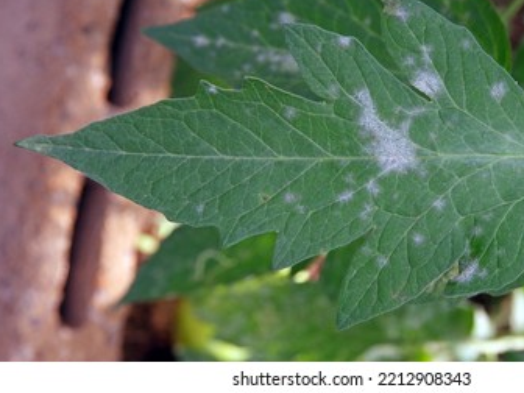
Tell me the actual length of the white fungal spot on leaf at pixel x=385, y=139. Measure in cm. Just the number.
1.2
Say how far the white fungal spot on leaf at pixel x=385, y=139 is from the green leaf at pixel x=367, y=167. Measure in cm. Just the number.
0.4
